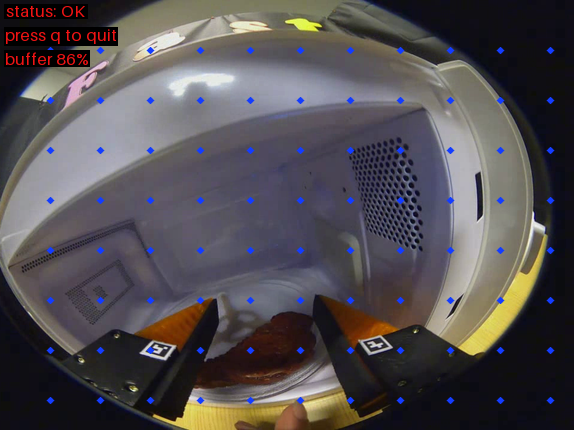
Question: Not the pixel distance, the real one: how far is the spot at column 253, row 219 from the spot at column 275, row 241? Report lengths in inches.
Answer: 2.0 inches

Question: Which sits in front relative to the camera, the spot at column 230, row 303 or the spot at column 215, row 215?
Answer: the spot at column 230, row 303

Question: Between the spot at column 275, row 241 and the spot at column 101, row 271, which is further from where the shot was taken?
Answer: the spot at column 275, row 241

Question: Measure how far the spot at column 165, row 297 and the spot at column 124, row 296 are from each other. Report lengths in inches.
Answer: 3.1 inches

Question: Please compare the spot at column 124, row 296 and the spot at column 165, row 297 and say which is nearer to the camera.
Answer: the spot at column 124, row 296

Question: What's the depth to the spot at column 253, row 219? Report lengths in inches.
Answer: 10.3 inches

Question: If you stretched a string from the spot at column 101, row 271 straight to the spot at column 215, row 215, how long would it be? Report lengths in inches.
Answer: 7.0 inches

